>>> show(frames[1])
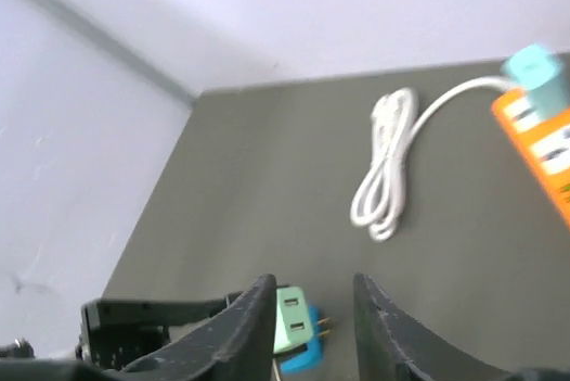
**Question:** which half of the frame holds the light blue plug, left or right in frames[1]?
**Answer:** right

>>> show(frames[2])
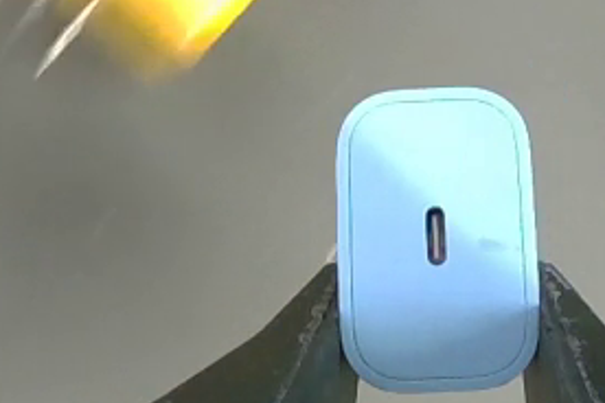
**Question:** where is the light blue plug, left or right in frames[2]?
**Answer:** right

